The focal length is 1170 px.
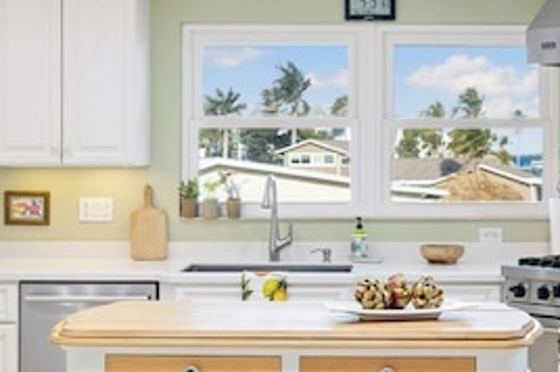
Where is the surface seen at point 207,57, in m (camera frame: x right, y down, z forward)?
(-0.37, -0.67, 6.11)

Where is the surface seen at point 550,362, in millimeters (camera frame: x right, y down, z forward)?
(1154, 756, 4931)

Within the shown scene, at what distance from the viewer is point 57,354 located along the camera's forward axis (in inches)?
212

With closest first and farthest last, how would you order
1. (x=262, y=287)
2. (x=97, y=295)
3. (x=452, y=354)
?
(x=452, y=354) < (x=262, y=287) < (x=97, y=295)

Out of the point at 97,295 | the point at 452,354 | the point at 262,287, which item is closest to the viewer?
the point at 452,354

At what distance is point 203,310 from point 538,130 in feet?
9.09

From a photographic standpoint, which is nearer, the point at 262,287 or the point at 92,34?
the point at 262,287

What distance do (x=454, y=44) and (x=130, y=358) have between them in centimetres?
313

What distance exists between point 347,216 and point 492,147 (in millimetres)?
824

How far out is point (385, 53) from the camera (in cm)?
599

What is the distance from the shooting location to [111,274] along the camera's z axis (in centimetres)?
540

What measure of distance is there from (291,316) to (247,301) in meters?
0.52

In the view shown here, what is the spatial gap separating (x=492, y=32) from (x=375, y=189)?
1004mm

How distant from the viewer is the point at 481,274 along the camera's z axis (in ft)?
17.4

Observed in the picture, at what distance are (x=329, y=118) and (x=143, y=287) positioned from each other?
1.33 m

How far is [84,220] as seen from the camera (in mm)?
6100

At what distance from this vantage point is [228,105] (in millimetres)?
6104

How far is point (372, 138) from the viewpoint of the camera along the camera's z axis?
6.00 metres

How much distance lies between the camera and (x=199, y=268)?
5.65 meters

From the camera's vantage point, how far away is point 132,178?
6095mm

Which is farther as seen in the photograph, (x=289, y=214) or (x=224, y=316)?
(x=289, y=214)

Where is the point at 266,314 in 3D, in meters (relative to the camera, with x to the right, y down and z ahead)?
(-0.04, 0.40, 3.64)
